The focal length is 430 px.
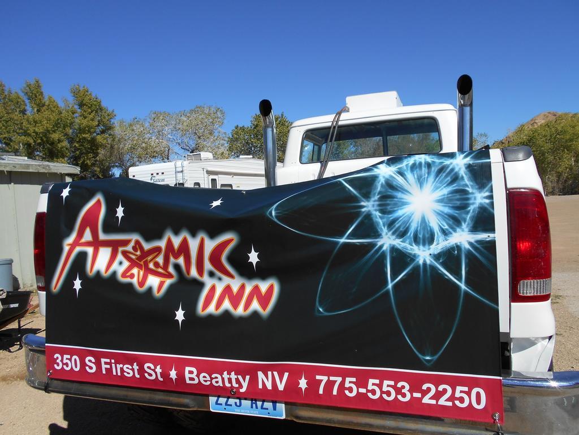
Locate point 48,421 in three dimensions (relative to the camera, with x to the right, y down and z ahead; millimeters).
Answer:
(-2018, 1709, 3625)

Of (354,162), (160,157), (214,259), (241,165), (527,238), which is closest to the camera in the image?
(527,238)

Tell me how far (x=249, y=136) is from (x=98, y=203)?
32249 mm

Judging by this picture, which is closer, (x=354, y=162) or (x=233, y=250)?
(x=233, y=250)

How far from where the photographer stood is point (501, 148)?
195 centimetres

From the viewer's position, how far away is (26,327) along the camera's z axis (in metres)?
6.21

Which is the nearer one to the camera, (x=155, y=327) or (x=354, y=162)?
(x=155, y=327)

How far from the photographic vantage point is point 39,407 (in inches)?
154

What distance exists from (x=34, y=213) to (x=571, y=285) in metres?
9.77

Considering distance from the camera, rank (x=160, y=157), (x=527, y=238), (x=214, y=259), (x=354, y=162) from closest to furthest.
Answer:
(x=527, y=238) → (x=214, y=259) → (x=354, y=162) → (x=160, y=157)

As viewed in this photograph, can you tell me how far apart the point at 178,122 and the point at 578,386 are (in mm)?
36366

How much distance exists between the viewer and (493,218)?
183 cm

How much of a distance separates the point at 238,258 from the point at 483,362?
119cm

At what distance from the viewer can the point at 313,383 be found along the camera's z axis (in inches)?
79.2

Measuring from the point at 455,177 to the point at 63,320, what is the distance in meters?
2.26

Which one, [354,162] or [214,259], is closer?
[214,259]

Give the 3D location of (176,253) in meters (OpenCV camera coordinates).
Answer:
(-0.59, 0.19, 2.26)

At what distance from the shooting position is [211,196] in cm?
231

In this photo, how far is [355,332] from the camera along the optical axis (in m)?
1.96

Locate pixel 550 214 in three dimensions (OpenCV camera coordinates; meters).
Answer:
(12.95, -0.13, 21.45)

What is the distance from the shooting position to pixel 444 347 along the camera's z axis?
185cm

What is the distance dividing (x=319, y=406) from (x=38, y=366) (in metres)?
1.70

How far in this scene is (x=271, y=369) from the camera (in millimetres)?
2084
